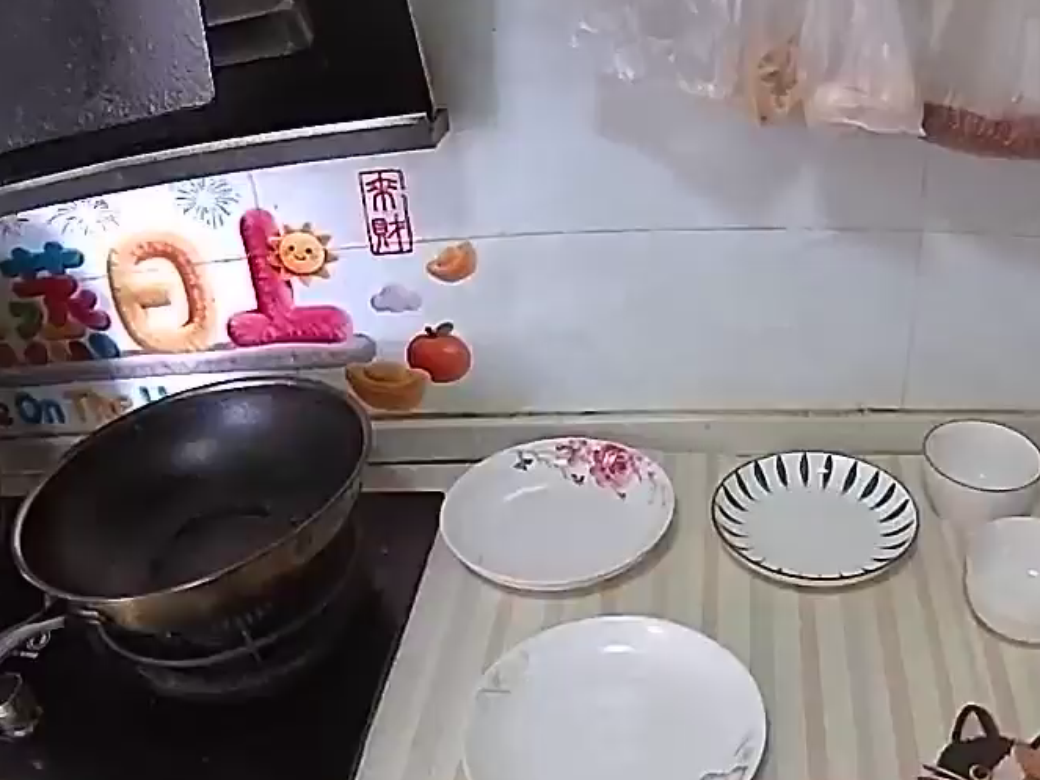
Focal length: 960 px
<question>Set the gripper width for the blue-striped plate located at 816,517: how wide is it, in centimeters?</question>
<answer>18.0 cm</answer>
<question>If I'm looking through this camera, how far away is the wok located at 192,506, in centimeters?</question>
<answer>76.3 cm</answer>
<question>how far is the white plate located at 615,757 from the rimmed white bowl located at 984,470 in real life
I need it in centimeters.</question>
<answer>43.5 cm</answer>
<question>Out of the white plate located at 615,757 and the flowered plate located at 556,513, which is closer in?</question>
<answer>The white plate</answer>
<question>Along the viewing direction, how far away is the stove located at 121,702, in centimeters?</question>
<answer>68.1 cm</answer>
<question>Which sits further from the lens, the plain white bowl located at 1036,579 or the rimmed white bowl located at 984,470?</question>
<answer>The rimmed white bowl</answer>
